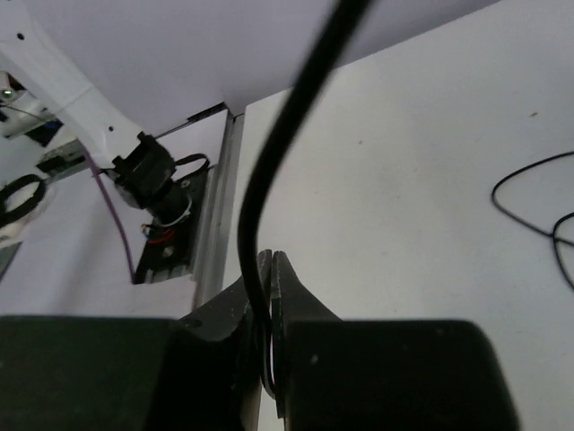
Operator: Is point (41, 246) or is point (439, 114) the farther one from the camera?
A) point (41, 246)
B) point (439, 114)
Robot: A) point (41, 246)
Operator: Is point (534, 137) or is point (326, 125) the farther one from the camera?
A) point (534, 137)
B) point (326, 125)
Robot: B) point (326, 125)
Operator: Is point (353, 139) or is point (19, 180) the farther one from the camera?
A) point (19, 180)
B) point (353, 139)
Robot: A) point (19, 180)
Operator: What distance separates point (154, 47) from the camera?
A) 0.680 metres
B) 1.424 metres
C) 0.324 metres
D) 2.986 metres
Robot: A) 0.680 metres
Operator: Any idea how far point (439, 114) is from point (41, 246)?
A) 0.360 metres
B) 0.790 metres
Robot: B) 0.790 metres
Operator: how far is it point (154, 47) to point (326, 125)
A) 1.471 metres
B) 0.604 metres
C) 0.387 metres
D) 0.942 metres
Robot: C) 0.387 metres
